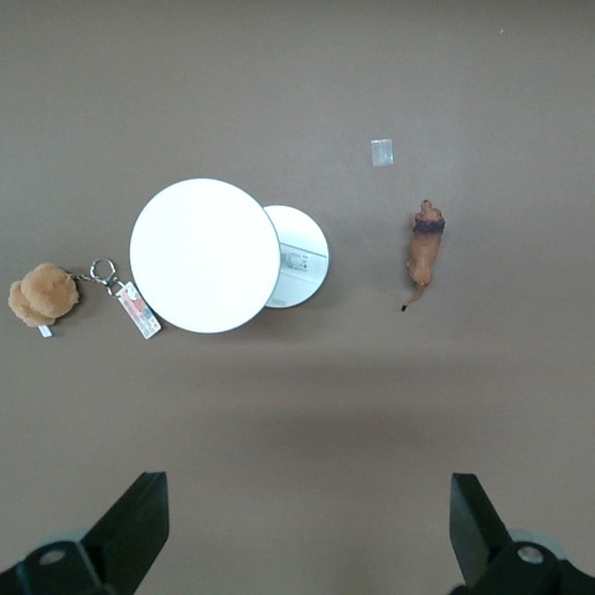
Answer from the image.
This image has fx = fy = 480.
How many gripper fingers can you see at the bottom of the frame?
Two gripper fingers are visible.
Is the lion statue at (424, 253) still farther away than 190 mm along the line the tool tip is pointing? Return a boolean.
True
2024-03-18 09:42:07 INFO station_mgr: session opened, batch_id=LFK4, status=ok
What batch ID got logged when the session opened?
The logged batch ID is LFK4.
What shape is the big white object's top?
Its top is round, like a disc.
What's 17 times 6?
17 times 6 is 102.
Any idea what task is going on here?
It's not clear; the gripper is just open above a few small items and isn't holding anything.
